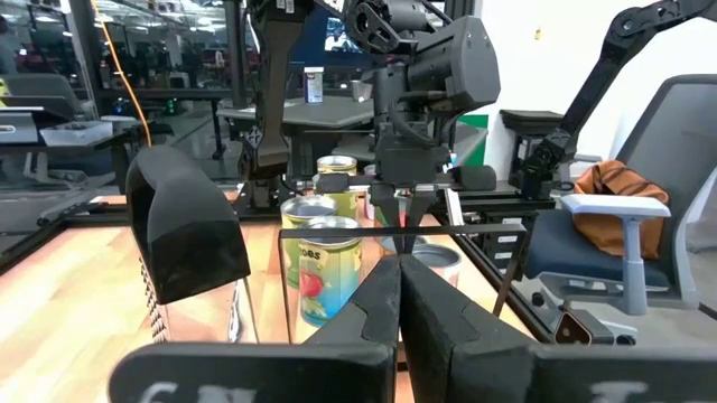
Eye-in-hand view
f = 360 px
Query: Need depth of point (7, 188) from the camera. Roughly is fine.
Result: approximately 295 cm
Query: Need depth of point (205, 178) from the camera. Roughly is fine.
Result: approximately 21 cm
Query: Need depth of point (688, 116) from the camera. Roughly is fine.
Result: approximately 119 cm
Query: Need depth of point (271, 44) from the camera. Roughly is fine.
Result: approximately 55 cm
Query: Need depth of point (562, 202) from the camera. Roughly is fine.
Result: approximately 103 cm
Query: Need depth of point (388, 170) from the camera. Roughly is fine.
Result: approximately 37 cm
